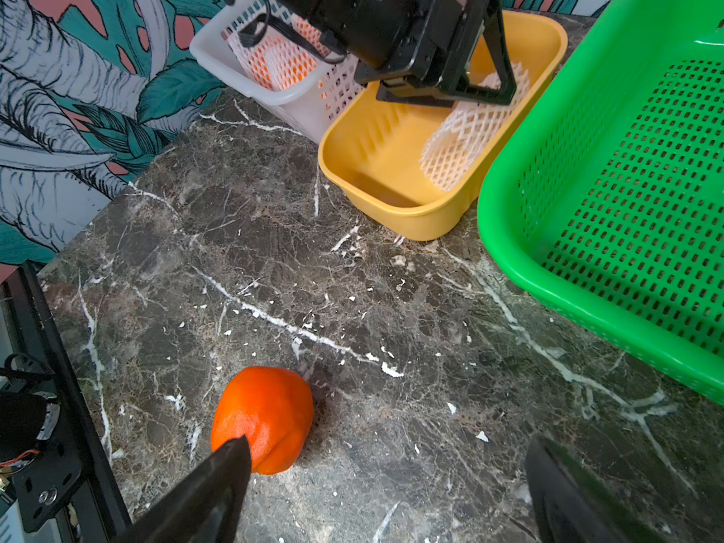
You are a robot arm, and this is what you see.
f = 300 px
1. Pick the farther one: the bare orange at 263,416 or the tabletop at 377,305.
It would be the tabletop.
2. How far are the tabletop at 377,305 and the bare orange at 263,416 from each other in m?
The distance is about 0.132 m.
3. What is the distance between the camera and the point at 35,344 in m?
The camera is 0.447 m from the point at 35,344.
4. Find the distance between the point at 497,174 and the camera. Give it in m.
0.195 m, roughly.
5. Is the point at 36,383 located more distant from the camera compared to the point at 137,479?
yes
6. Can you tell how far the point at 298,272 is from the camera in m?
Somewhere near 0.347 m.
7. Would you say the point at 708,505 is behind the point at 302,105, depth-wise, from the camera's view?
no
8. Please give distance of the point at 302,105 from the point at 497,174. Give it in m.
I'd say 0.224 m.
